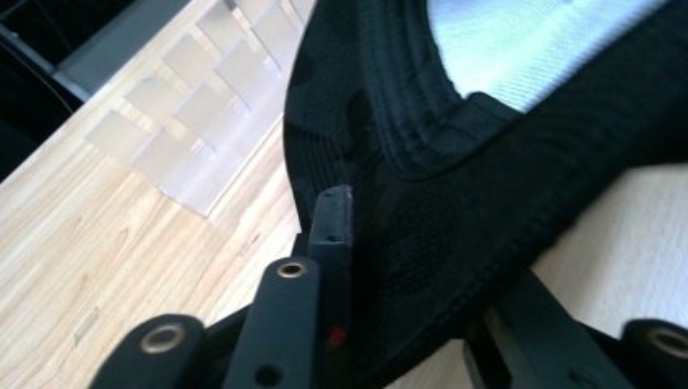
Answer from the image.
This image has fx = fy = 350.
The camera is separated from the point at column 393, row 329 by 2.8 in.
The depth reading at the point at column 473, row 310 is 2.4 in.
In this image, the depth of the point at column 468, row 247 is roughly 2.5 in.
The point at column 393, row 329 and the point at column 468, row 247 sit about 0.9 in from each other.
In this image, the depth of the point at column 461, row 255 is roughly 2.5 in.
